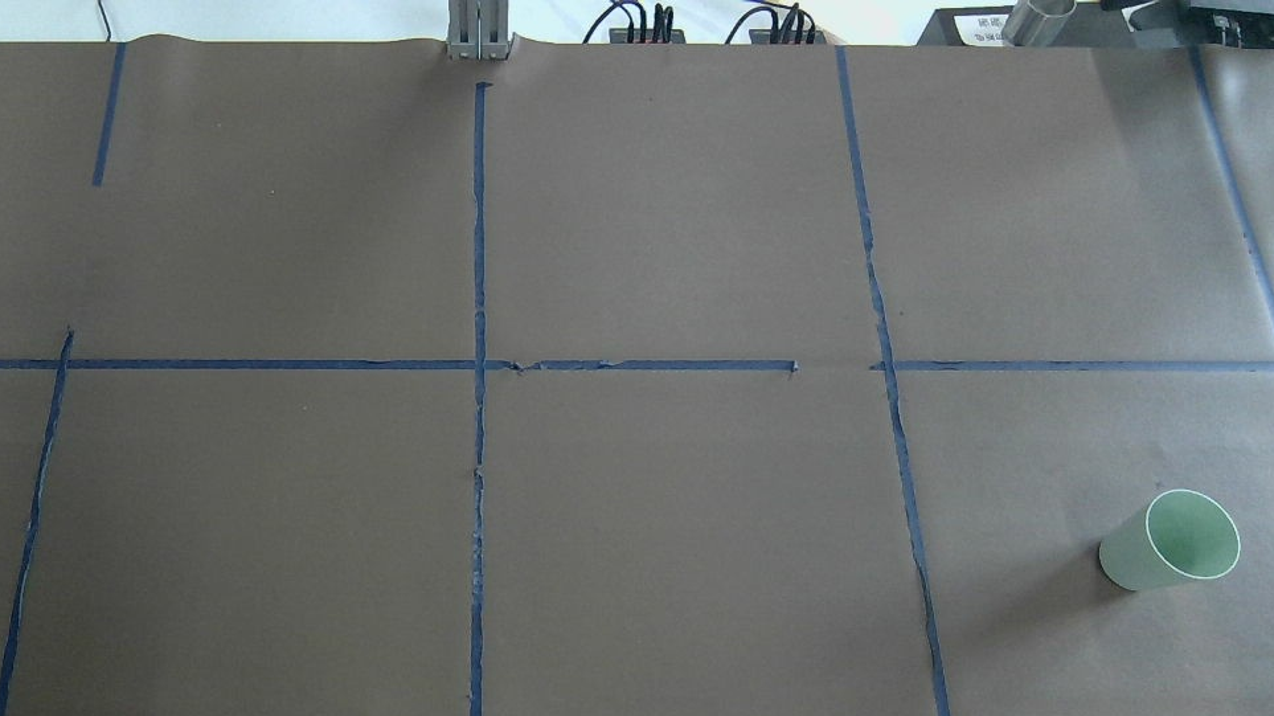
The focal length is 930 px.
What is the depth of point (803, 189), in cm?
97.5
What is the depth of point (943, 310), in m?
0.924
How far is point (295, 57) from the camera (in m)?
1.028
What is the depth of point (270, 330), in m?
0.909
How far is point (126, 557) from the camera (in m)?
0.825
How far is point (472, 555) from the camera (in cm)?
82.6
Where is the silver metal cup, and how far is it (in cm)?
(1031, 23), 107.7 cm
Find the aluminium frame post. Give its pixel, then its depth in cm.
(476, 29), 99.1 cm
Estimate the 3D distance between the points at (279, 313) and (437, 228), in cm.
18.3
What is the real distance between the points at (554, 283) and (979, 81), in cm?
54.2
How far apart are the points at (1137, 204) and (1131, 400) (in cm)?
23.7
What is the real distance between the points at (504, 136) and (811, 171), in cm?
32.8
